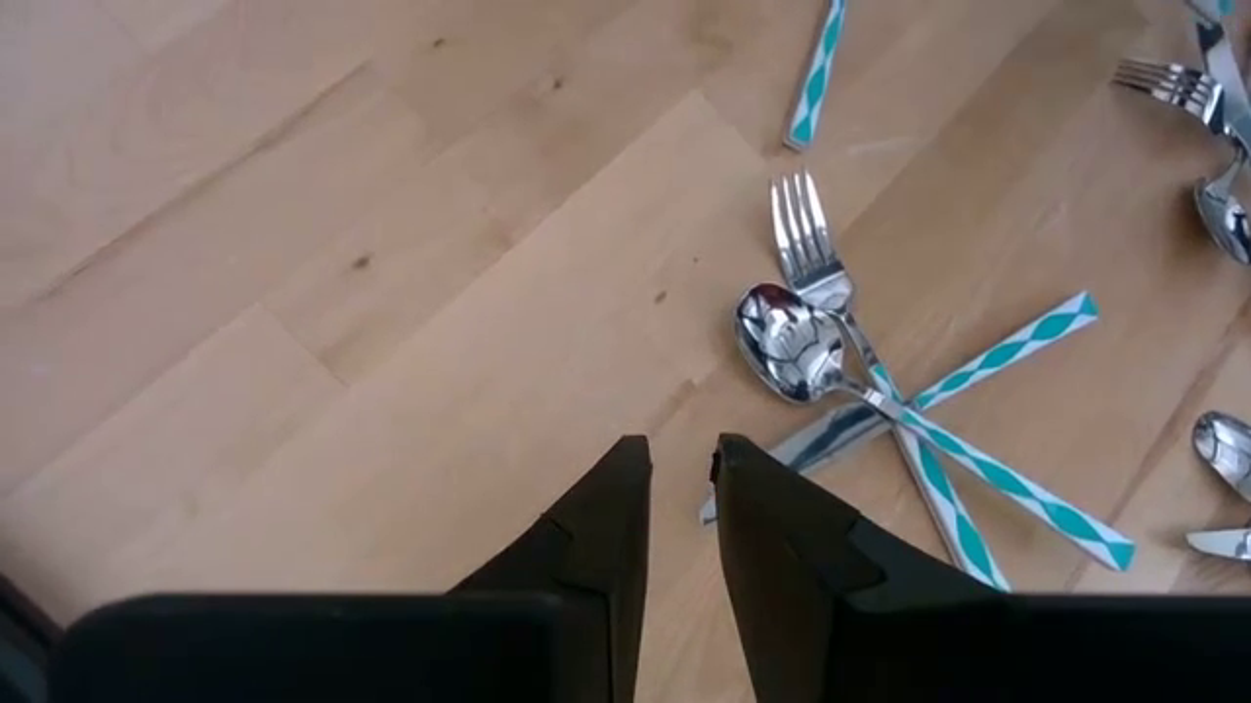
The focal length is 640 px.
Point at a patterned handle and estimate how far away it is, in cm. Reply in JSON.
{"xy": [1087, 534], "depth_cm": 26.4}
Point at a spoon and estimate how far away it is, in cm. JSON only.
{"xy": [792, 332], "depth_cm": 25.1}
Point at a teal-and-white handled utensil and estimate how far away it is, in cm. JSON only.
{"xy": [849, 426], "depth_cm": 26.9}
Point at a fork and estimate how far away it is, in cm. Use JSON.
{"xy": [814, 270], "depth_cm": 27.6}
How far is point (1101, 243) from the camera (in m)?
0.326
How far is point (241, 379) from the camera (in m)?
0.222
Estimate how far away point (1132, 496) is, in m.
0.304
